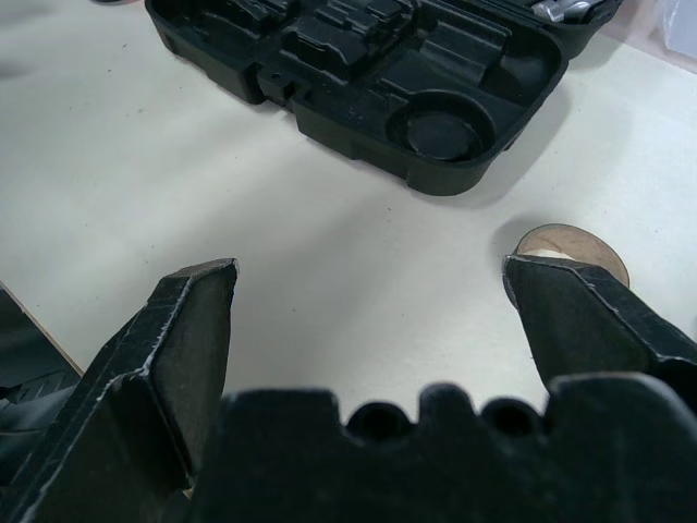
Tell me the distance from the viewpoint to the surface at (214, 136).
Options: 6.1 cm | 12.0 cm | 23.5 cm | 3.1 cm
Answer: 23.5 cm
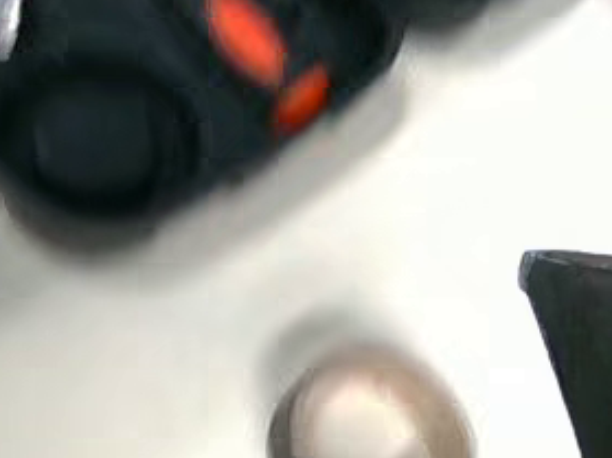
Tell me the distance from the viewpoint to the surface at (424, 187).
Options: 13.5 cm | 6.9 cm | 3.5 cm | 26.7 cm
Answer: 26.7 cm
